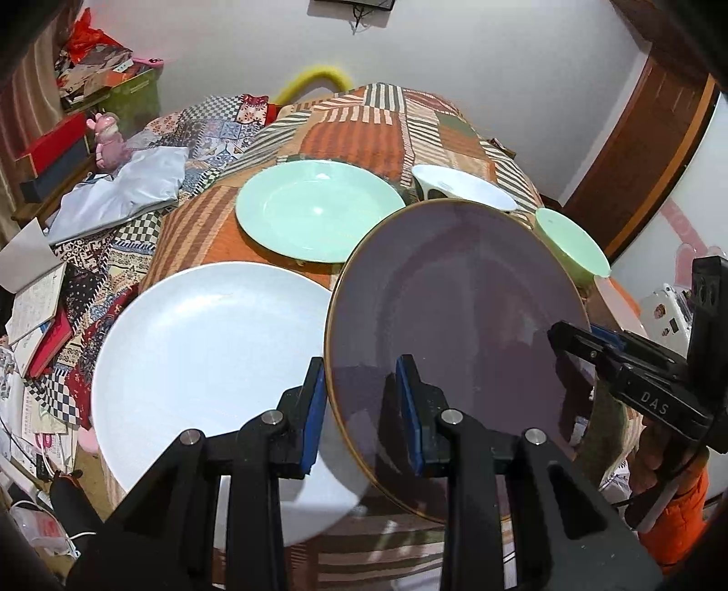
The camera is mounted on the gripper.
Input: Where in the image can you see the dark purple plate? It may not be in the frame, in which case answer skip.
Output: (455,318)
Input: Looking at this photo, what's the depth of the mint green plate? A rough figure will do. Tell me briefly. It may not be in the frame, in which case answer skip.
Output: About 29 cm from the camera.
